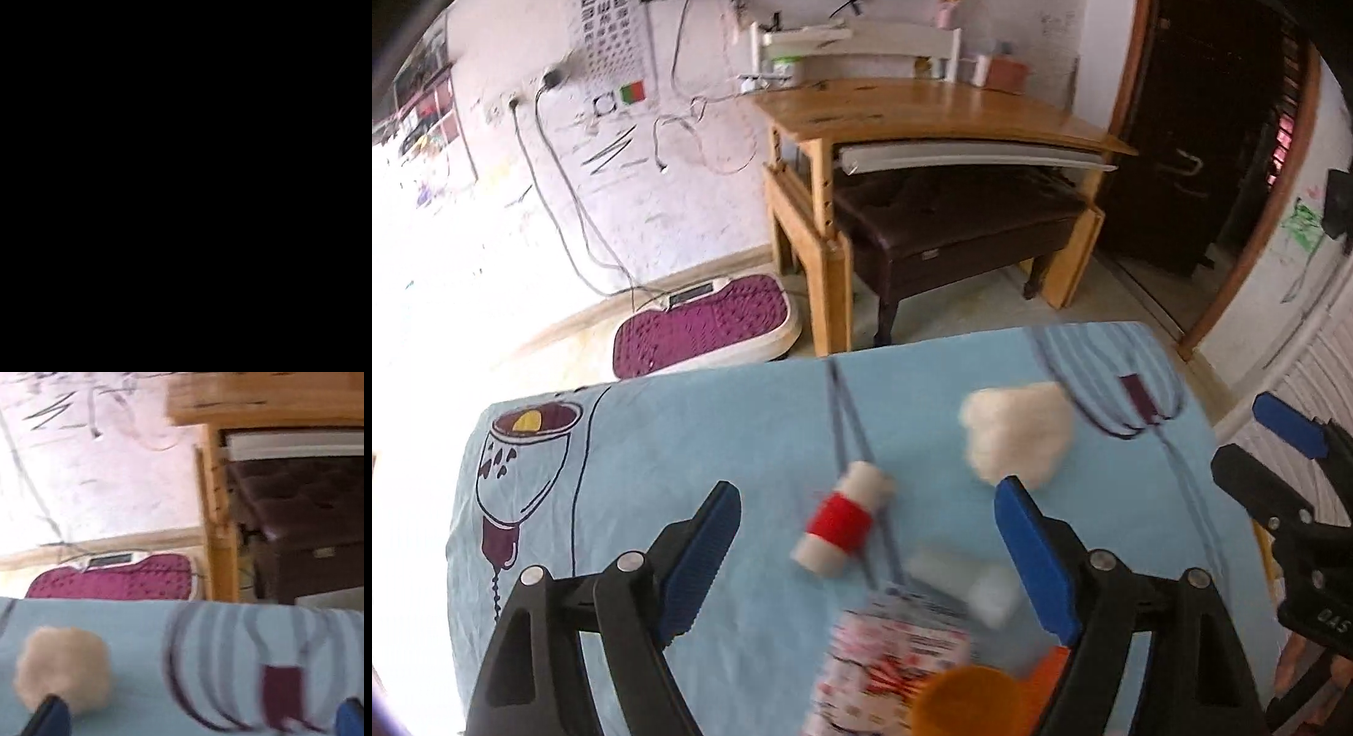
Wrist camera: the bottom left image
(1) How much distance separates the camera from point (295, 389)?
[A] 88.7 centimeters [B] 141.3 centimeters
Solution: A
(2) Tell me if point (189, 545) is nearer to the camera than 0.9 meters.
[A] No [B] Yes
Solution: A
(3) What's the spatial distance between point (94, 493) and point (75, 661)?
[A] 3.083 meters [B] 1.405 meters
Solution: B
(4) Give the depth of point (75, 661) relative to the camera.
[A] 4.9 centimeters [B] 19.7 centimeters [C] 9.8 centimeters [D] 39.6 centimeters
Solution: B
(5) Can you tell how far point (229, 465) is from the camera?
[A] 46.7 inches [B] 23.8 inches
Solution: A
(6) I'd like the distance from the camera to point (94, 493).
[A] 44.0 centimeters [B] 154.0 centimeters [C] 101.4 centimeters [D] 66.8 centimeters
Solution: B
